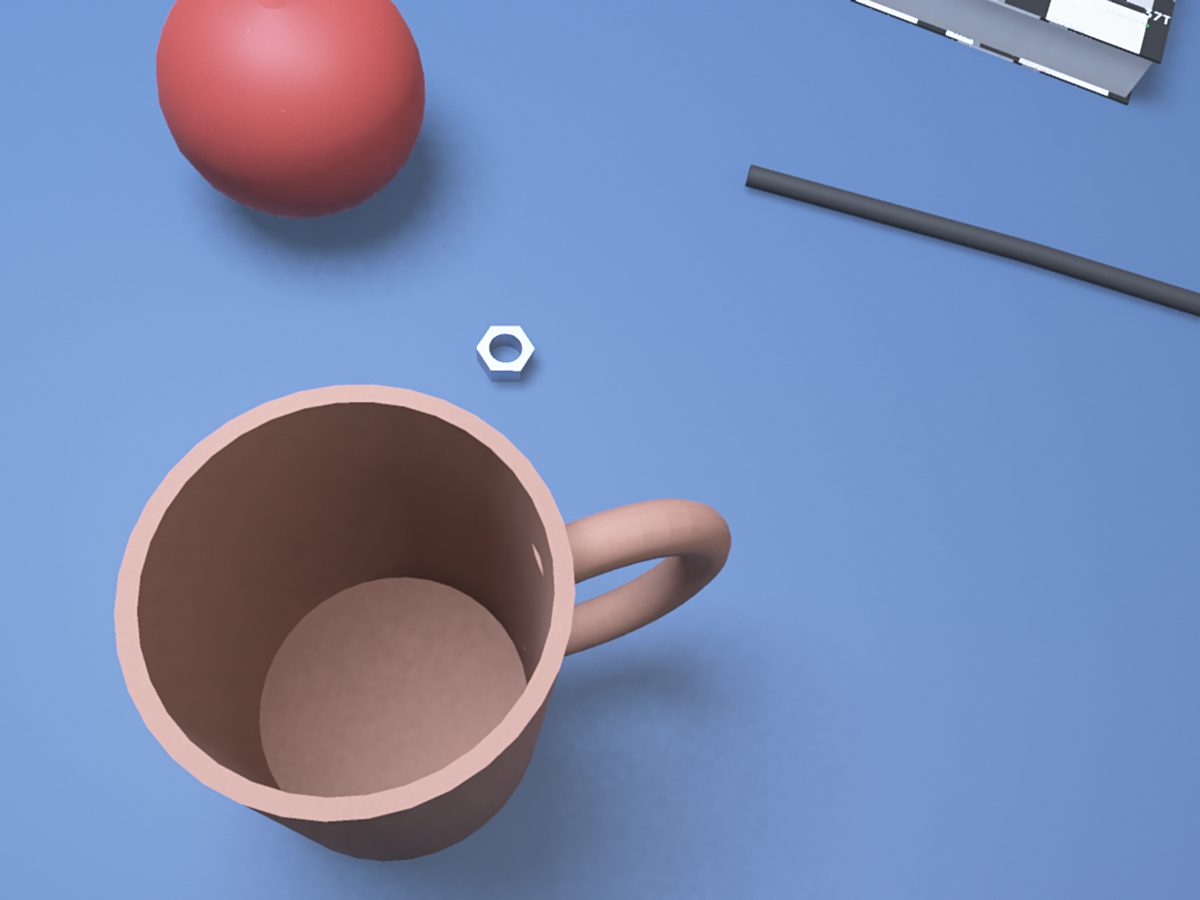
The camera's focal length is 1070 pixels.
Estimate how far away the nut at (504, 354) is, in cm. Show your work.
Physical span ≈ 1.4 cm
Opposite edges: (477, 354), (533, 354)
Span in pixels = 533 - 477 = 56 px
Depth = focal length * physical span / span in pixels = 1070 * 1.4 / 56 = 26.8 cm
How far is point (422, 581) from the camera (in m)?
0.251
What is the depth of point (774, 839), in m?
0.240
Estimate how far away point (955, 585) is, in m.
0.269
